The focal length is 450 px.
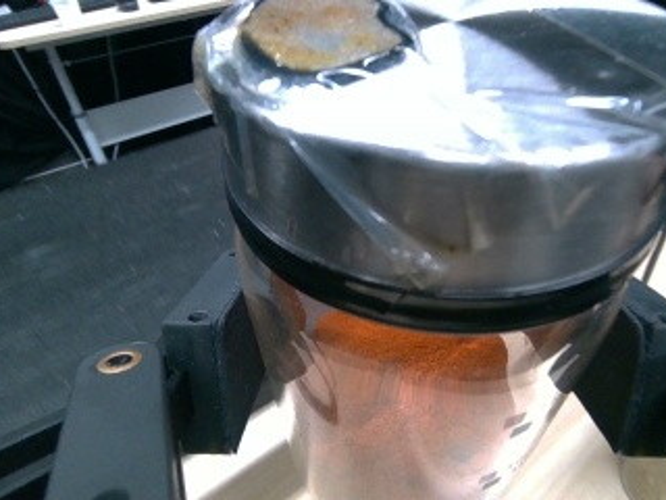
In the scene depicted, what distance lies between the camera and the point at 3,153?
1.835 metres

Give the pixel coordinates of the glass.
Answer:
[417,384]

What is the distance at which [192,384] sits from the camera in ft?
0.247

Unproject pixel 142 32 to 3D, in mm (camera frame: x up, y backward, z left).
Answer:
(826, -1768, 718)

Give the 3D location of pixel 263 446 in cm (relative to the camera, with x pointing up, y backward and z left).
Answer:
(-15.5, -36.1, 5.4)

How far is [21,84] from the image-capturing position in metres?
1.747

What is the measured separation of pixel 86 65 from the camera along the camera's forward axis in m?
1.740

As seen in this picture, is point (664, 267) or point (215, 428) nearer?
point (215, 428)

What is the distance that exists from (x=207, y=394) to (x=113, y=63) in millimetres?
2014

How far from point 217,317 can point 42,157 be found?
2205 mm

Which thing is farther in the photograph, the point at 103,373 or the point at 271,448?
the point at 271,448

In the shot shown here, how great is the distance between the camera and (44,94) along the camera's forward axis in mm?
1776

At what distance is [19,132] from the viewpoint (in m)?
1.824

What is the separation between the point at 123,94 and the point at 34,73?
0.291 m

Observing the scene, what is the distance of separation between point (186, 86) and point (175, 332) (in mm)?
2019

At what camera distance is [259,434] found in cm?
37.0

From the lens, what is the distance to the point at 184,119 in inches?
76.24

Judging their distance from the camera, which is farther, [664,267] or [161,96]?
[161,96]
